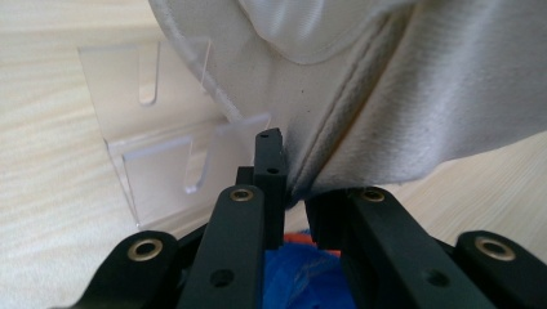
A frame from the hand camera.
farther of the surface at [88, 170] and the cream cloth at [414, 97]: the surface at [88, 170]
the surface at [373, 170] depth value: 76 mm
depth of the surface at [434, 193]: 227 mm
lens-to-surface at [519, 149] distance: 308 mm
